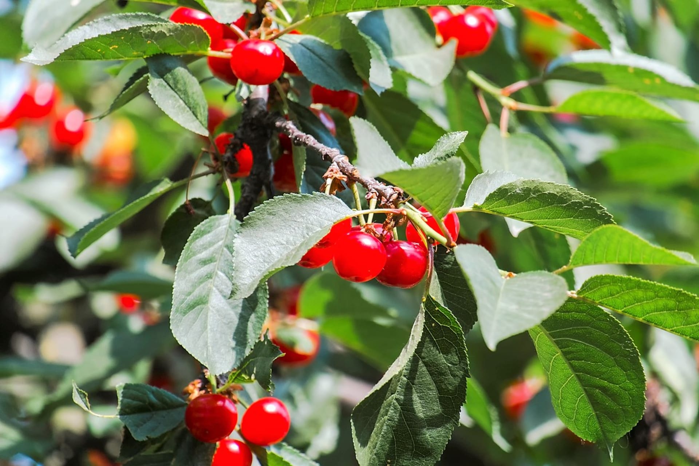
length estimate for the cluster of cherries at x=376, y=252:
58 millimeters
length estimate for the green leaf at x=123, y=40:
72 millimeters
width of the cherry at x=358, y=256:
19 millimeters
